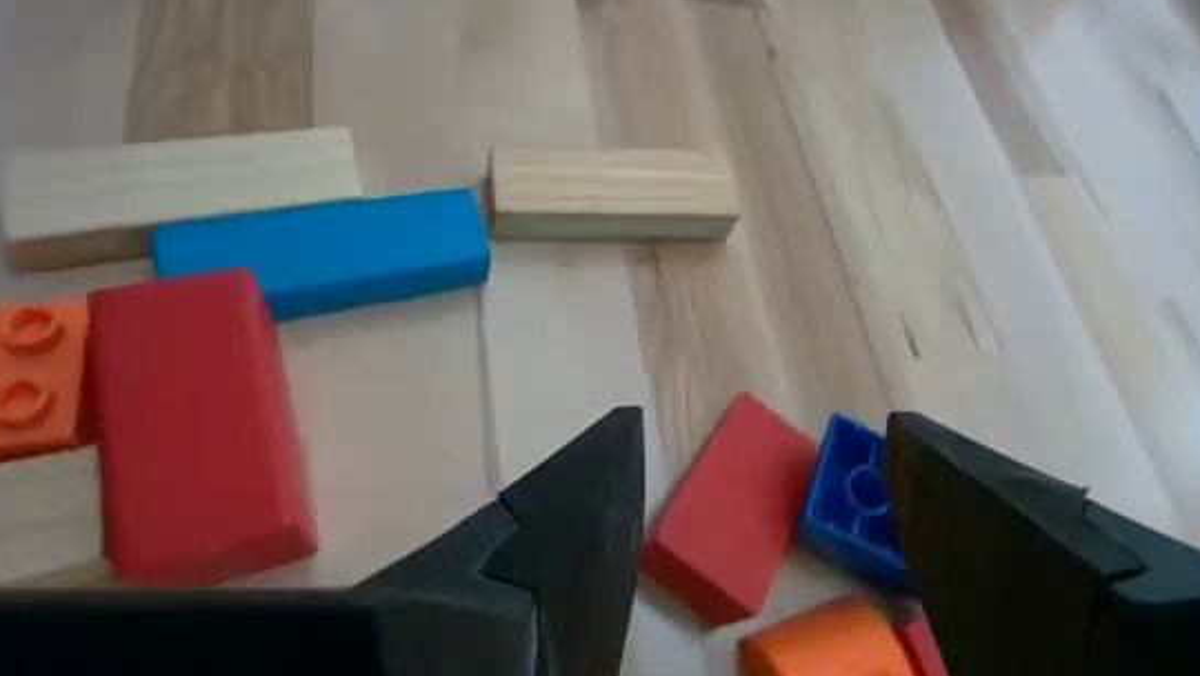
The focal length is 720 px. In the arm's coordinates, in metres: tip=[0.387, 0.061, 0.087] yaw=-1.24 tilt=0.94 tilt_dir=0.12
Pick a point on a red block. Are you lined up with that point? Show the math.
Red block: pixel (734, 499)
Spot straight below the gripper: (667, 545)
Offset right in the picture ≈ 0.018 m
Offset up in the picture ≈ 0.014 m
Picture right, in the arm's axes = (cos(yaw), sin(yaw)) = (cos(-1.24), sin(-1.24)) = (0.325, -0.946)
Picture up, in the arm's axes = (-sin(yaw), cos(yaw)) = (0.946, 0.325)
Move = offset right × picture right + offset up × picture up = 0.018 × (0.325, -0.946) + 0.014 × (0.946, 0.325) = (0.019, -0.012) m
Target = tip + move = (0.387, 0.061) + (0.019, -0.012) = (0.406, 0.049) m
Distance to move = √(0.019² + (-0.012)²) = 0.022 m
Lined up (within 0.02 m)? 0.022 ≥ 0.02, so no
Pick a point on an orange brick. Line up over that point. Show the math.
Orange brick: pixel (836, 657)
Spot straight below the gripper: (667, 545)
Offset right in the picture ≈ 0.042 m
Offset up in the picture ≈ -0.022 m
Picture right, in the arm's axes = (cos(yaw), sin(yaw)) = (cos(-1.24), sin(-1.24)) = (0.325, -0.946)
Picture up, in the arm's axes = (-sin(yaw), cos(yaw)) = (0.946, 0.325)
Move = offset right × picture right + offset up × picture up = 0.042 × (0.325, -0.946) + (-0.022) × (0.946, 0.325) = (-0.007, -0.047) m
Target = tip + move = (0.387, 0.061) + (-0.007, -0.047) = (0.380, 0.014) m
Distance to move = √((-0.007)² + (-0.047)²) = 0.048 m
Lined up before the move (within 0.02 m)? 0.048 ≥ 0.02, so no
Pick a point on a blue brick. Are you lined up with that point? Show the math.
Blue brick: pixel (858, 494)
Spot straight below the gripper: (667, 545)
Offset right in the picture ≈ 0.053 m
Offset up in the picture ≈ 0.018 m
Picture right, in the arm's axes = (cos(yaw), sin(yaw)) = (cos(-1.24), sin(-1.24)) = (0.325, -0.946)
Picture up, in the arm's axes = (-sin(yaw), cos(yaw)) = (0.946, 0.325)
Move = offset right × picture right + offset up × picture up = 0.053 × (0.325, -0.946) + 0.018 × (0.946, 0.325) = (0.034, -0.044) m
Target = tip + move = (0.387, 0.061) + (0.034, -0.044) = (0.421, 0.017) m
Distance to move = √(0.034² + (-0.044)²) = 0.056 m
Lined up (within 0.02 m)? 0.056 ≥ 0.02, so no
